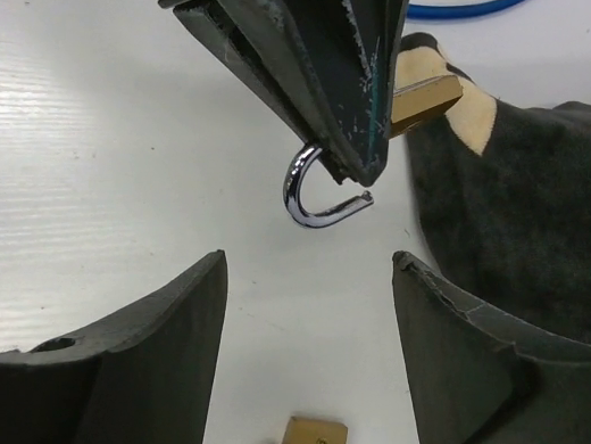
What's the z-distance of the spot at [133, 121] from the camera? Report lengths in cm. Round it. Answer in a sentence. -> From the viewpoint of this photo, the spot at [133, 121] is 30 centimetres away.
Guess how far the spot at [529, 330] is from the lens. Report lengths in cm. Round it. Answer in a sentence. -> Along the camera's viewing axis, the spot at [529, 330] is 8 centimetres out.
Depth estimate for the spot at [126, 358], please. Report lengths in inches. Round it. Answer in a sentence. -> The estimated depth of the spot at [126, 358] from the camera is 3 inches.
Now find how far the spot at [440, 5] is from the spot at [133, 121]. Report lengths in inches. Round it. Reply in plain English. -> Straight-line distance, the spot at [133, 121] to the spot at [440, 5]: 11 inches.
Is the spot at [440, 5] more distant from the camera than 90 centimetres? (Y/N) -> N
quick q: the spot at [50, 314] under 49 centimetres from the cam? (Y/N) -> Y
